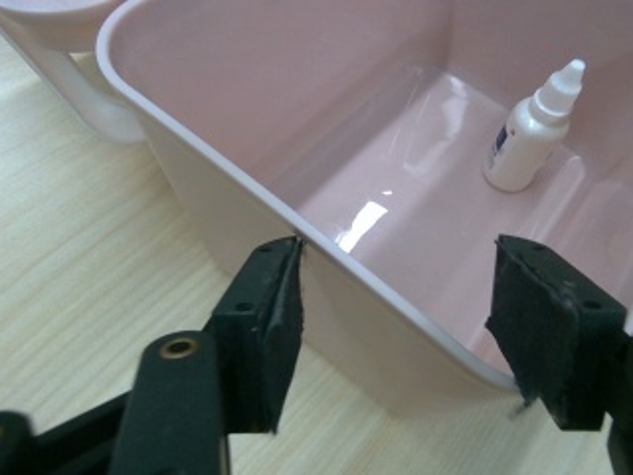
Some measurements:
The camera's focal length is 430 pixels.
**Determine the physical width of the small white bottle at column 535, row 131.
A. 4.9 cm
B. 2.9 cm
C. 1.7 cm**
B. 2.9 cm

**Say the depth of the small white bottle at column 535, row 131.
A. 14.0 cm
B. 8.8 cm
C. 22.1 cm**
C. 22.1 cm

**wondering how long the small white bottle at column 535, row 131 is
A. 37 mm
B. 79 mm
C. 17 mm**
B. 79 mm

